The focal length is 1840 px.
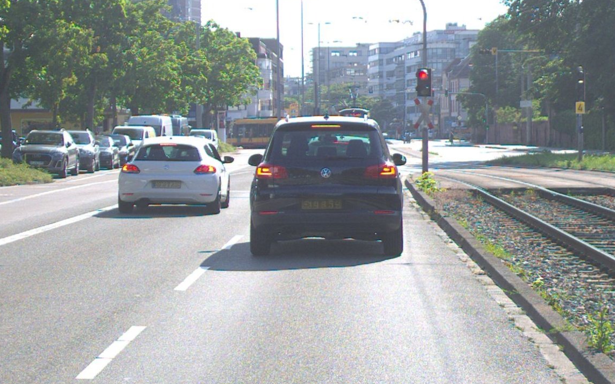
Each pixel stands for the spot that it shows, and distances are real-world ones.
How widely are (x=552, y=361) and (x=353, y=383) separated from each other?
5.36ft

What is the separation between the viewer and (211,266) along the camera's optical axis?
19838 mm

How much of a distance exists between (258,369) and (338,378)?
2.42 ft

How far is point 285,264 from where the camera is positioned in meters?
20.1

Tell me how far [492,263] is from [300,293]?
178 inches

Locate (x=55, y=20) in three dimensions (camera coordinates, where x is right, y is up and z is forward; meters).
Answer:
(-9.02, 6.12, 66.17)

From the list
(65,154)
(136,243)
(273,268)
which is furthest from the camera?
(65,154)

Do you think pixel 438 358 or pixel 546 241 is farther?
pixel 546 241

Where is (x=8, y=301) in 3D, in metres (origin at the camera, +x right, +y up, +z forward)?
(-2.56, -0.93, 15.92)

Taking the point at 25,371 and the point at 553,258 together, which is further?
the point at 553,258

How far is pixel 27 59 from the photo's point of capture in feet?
229

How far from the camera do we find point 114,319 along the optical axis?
14274mm

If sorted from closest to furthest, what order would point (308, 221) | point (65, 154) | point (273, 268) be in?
1. point (273, 268)
2. point (308, 221)
3. point (65, 154)

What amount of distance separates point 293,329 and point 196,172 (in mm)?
19005

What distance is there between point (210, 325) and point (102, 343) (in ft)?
5.10

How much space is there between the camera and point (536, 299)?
15.6 meters

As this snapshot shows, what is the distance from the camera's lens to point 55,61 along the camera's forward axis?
69381 millimetres

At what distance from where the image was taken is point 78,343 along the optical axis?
12654 millimetres

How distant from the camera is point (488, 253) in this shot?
22.0 m

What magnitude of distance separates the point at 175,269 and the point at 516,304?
4.63 metres

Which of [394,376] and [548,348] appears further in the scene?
[548,348]

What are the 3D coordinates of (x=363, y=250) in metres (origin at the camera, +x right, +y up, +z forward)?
(0.68, -0.71, 22.43)

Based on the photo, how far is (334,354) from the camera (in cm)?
1205
